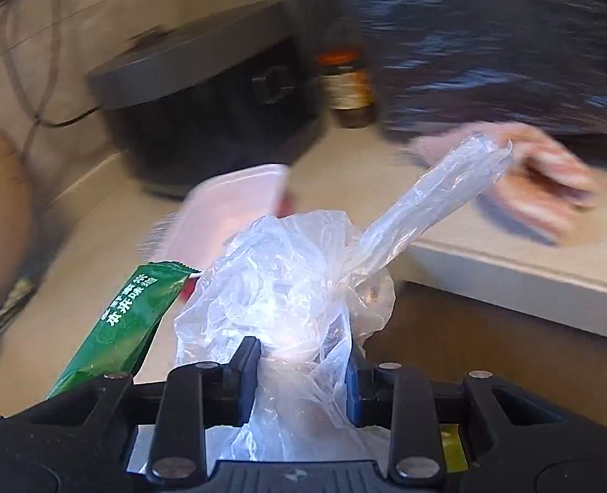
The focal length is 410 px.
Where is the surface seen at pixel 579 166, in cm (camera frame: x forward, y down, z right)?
(30.6, -7.2, 24.7)

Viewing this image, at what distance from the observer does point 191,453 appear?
60 mm

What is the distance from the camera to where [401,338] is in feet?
1.382

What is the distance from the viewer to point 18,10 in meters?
0.523

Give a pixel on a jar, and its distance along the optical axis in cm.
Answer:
(344,87), 58.1 cm

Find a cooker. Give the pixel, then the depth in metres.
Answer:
(203, 95), 0.465 metres

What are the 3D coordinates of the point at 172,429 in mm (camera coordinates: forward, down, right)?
(66, 33, -23)

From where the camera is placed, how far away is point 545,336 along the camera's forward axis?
1.143 ft

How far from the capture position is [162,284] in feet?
0.658

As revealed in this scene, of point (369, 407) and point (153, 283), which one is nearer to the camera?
point (369, 407)

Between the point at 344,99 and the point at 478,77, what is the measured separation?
0.249m

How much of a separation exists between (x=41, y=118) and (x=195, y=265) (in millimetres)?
478

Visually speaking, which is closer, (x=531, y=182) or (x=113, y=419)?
(x=113, y=419)

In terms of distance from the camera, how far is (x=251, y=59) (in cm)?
46.9

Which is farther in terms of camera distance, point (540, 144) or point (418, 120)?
point (418, 120)

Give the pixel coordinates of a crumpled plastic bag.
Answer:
[292,284]

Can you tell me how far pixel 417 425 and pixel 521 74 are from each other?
392 mm

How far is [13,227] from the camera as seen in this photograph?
0.510 m

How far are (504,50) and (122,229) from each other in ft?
1.898

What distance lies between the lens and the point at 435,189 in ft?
0.466
